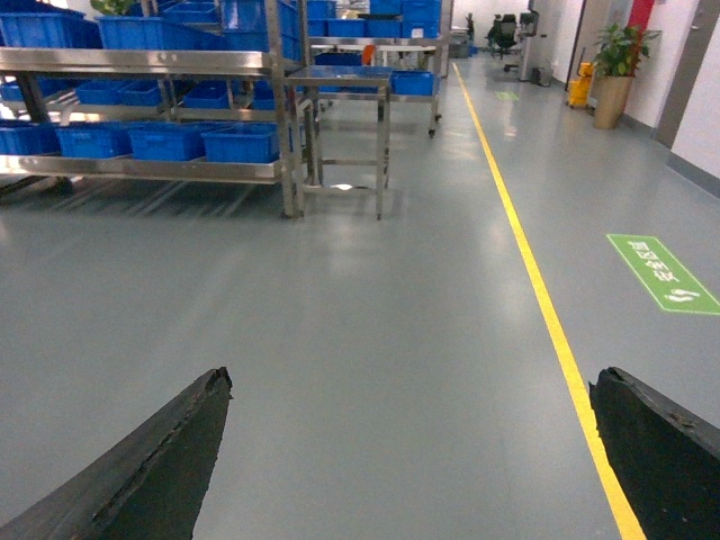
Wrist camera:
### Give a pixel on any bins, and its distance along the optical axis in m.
<242, 142>, 2.4 m

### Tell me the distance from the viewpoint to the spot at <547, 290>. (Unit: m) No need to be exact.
around 2.0 m

